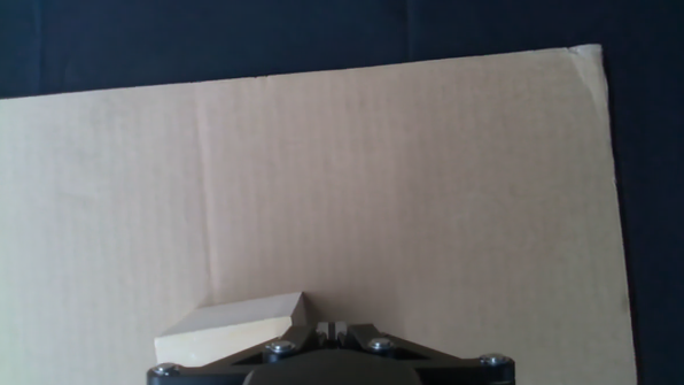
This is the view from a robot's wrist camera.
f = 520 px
what depth is the spot at pixel (612, 206) at
I need it in centimetres.
Answer:
29.0
What's the depth of the spot at pixel (434, 17) in this frame? I need it in centimetres.
Answer:
29.6
Measure the straight-line distance from the spot at pixel (612, 206) to the spot at pixel (232, 246). I need it in centimetres.
Answer:
21.3
Give the 3D distance separating the spot at pixel (597, 59) and the spot at pixel (580, 312). I need it in centimetres.
Answer:
14.1
How far apart, point to point, are the spot at pixel (166, 149) and the spot at pixel (357, 151)? I need it in centimetres.
Answer:
10.7
I want to know how far the spot at pixel (597, 59) is from the camera. I need it in centimetres.
Answer:
29.2
What depth does the camera see the spot at pixel (232, 246) at? I need it in centimetres.
Answer:
29.0
